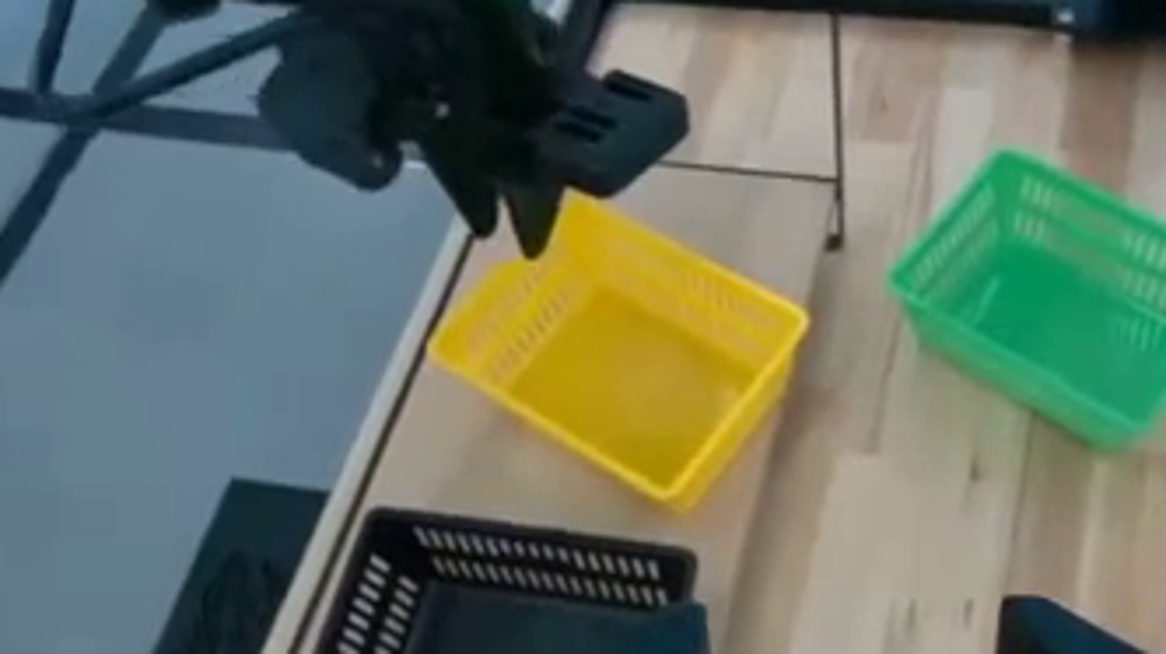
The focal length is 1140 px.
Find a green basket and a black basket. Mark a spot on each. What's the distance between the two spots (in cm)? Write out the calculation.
Green basket: at (1073, 299), depth ≈ 63.3 cm
Black basket: at (481, 606), depth ≈ 55.4 cm
Gap in the image plane ≈ 35.1 cm
Depth gap = 63.3 − 55.4 = 7.9 cm
Distance = √(gap in the image plane² + depth gap²) = √(35.1² + 7.9²) = 36.0 cm
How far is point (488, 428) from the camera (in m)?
0.59
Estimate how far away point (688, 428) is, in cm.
59.5
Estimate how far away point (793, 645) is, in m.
0.56
